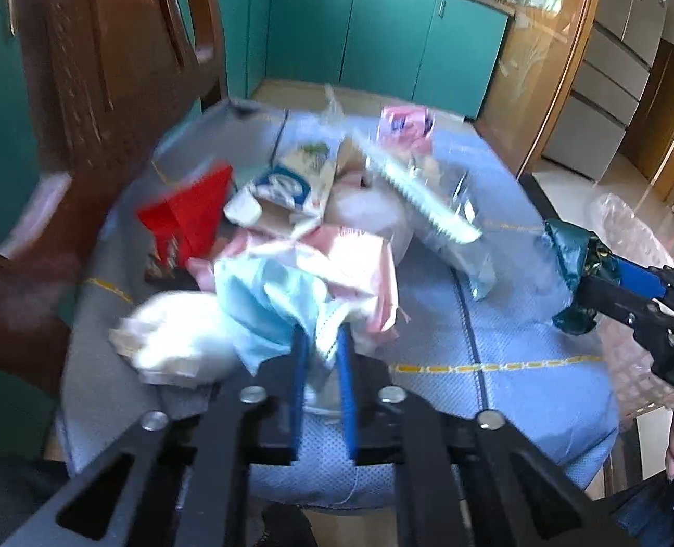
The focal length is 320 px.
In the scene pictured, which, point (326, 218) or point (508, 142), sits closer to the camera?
point (326, 218)

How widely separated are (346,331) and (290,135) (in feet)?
1.047

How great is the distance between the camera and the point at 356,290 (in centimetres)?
15.3

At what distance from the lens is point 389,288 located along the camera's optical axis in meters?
0.157

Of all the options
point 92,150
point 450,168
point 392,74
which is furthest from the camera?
point 392,74

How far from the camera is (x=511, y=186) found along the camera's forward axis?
14.17 inches

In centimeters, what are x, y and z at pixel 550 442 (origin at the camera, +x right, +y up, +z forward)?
(15.3, -12.2, 16.6)

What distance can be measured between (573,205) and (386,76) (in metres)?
1.273

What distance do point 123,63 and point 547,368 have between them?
1.248 ft

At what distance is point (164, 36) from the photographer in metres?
0.189

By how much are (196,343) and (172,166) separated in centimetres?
22.0

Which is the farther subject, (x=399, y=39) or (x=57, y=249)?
(x=399, y=39)

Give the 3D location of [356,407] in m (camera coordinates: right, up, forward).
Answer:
(0.005, -0.034, 0.077)

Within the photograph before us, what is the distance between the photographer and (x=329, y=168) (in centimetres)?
24.2

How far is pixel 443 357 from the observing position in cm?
20.2

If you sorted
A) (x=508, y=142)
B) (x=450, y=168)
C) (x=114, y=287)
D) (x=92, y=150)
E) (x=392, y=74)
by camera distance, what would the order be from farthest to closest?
(x=392, y=74)
(x=508, y=142)
(x=450, y=168)
(x=114, y=287)
(x=92, y=150)

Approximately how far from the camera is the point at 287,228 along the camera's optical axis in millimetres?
169

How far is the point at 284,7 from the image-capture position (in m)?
1.225

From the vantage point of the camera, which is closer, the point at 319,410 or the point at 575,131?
the point at 319,410

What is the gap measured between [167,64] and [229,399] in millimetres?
276

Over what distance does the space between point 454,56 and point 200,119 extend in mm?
1703

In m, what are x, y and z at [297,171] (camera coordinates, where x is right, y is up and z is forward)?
(-0.026, 0.069, 0.207)

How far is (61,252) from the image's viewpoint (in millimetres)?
115
